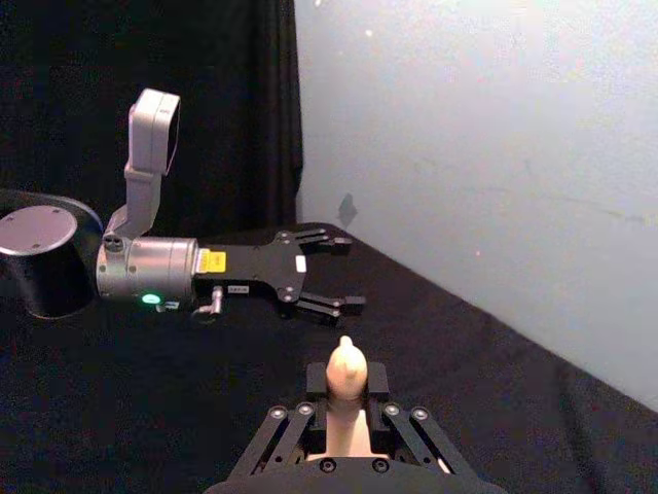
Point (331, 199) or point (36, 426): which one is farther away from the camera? Point (331, 199).
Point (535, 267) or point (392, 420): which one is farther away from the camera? Point (535, 267).
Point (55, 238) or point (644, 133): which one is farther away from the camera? Point (644, 133).
